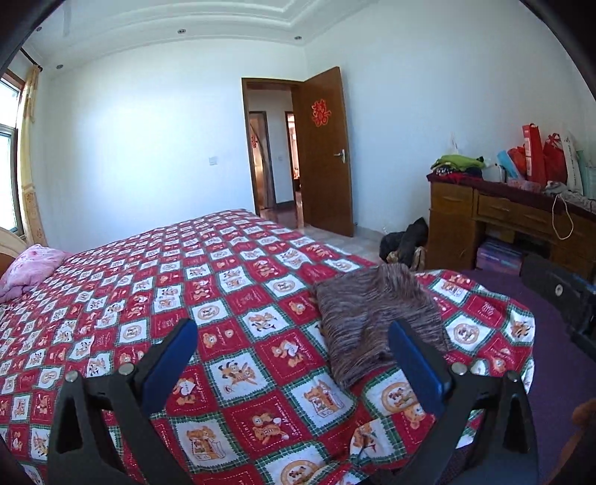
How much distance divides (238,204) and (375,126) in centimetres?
175.2

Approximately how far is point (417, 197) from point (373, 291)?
1758mm

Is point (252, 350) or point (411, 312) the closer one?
point (411, 312)

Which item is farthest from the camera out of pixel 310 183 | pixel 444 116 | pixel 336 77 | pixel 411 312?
pixel 310 183

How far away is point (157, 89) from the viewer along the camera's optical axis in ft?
5.56

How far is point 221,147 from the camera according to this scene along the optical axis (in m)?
2.31

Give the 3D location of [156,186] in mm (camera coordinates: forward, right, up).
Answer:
(2057, -1442, 730)

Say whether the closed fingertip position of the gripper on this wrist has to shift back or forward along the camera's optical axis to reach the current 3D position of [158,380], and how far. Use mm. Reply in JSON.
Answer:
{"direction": "back", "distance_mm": 64}

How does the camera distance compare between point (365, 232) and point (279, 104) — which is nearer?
point (365, 232)

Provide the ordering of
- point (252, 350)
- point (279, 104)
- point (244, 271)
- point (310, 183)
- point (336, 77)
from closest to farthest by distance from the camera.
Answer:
point (252, 350) → point (244, 271) → point (336, 77) → point (310, 183) → point (279, 104)

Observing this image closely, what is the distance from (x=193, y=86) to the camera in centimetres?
189.0

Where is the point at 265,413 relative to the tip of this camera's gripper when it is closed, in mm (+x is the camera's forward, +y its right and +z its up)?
(127, -35, -182)

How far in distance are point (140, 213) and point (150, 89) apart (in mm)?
1435

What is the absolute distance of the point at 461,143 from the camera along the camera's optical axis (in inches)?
46.51

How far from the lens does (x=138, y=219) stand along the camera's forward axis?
2023mm

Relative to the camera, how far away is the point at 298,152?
116.47 inches

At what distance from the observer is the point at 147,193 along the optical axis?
79.52 inches

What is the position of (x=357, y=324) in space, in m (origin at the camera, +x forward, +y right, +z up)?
(0.331, 0.101, -0.107)

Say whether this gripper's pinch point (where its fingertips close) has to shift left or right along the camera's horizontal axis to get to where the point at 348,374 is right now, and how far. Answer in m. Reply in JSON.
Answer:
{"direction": "right", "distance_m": 0.077}

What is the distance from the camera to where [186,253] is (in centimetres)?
83.5

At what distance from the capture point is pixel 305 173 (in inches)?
116.44

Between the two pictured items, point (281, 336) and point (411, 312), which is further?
point (281, 336)

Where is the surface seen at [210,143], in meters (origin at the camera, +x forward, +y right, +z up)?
(2.234, -0.908, 1.242)

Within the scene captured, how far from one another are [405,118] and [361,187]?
3.041 feet

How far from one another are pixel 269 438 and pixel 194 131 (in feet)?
8.78

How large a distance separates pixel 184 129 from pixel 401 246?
2.43 m

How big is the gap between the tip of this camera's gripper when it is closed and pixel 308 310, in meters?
0.33
